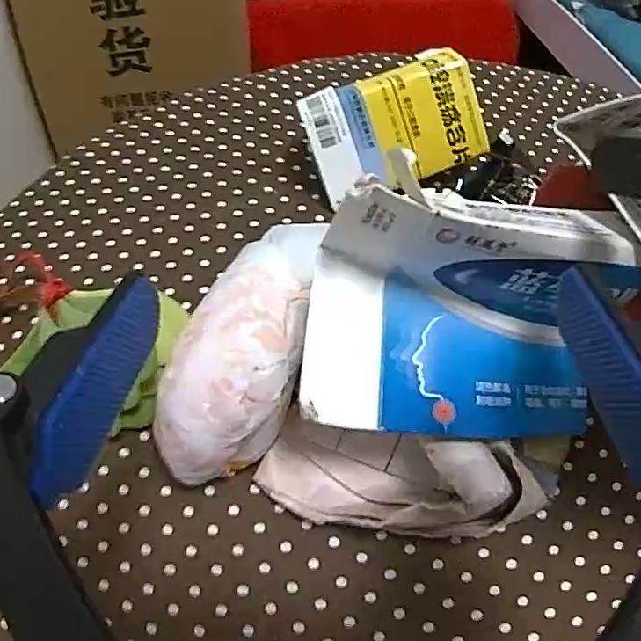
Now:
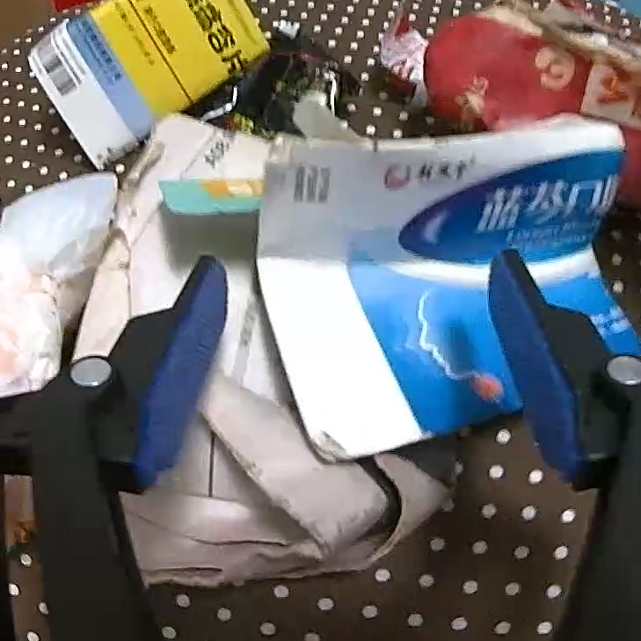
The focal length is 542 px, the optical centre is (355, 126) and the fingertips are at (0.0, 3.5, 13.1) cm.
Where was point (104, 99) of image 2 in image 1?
[355, 159]
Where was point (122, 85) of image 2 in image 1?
[373, 152]
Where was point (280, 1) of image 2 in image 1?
[493, 104]
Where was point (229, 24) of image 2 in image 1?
[464, 125]
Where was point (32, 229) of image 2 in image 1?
[300, 249]
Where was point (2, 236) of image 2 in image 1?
[272, 248]
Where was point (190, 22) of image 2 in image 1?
[436, 116]
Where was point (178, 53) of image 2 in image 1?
[421, 138]
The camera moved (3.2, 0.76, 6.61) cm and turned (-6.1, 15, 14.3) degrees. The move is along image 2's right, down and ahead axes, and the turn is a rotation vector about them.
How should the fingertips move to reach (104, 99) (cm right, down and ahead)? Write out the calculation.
Same point in image 1: (355, 159)
Lens distortion: too large to triangulate
Depth ≈ 20.5 cm
Right of the camera ≈ -10.3 cm
Down from the camera ≈ -1.1 cm
From the fingertips = (right, down, depth) - fingertips = (-10.3, -1.1, 20.5) - (0.0, 3.5, 13.1) = (-10.3, -4.6, 7.4) cm
Between the fingers? no
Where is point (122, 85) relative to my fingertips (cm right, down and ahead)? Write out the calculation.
Same point in image 1: (373, 152)
Lens distortion: too large to triangulate
Depth ≈ 20.8 cm
Right of the camera ≈ -9.6 cm
Down from the camera ≈ -1.7 cm
From the fingertips = (right, down, depth) - fingertips = (-9.6, -1.7, 20.8) - (0.0, 3.5, 13.1) = (-9.6, -5.2, 7.7) cm
Between the fingers? no
